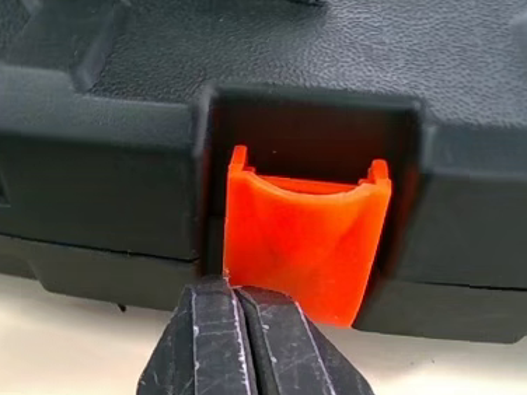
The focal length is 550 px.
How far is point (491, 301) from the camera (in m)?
0.111
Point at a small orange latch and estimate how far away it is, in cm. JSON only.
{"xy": [302, 236], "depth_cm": 9.4}
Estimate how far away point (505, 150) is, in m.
0.087
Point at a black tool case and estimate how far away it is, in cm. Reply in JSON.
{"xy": [34, 112], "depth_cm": 9.1}
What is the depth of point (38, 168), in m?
0.096
